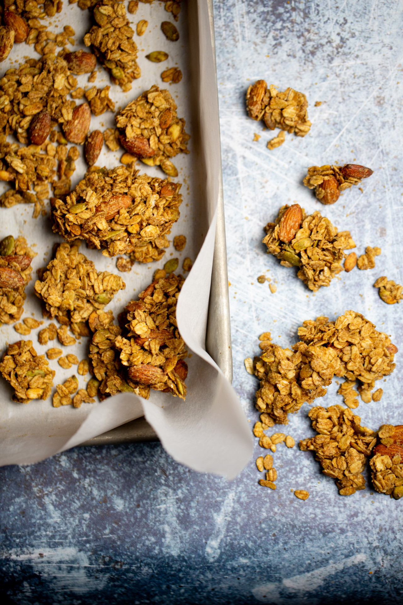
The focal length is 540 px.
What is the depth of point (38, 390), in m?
0.30
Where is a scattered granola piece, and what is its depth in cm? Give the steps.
Position in the image: (121, 213)
Edges: (52, 209), (178, 215)
Size in pixels = √((178 - 52)² + (215 - 209)²) = 126 px
Real size ≈ 6.7 cm
Distance from the camera = focal length × real size / size in pixels = 540 × 6.7 / 126 = 28.7 cm
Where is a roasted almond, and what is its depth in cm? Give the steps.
Position in the image: (78, 124)
Edges: (71, 142), (86, 103)
Size in pixels = √((86 - 71)² + (142 - 103)²) = 42 px
Real size ≈ 2.4 cm
Distance from the camera = focal length × real size / size in pixels = 540 × 2.4 / 42 = 30.9 cm
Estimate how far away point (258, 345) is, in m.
0.31
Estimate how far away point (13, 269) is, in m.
0.29
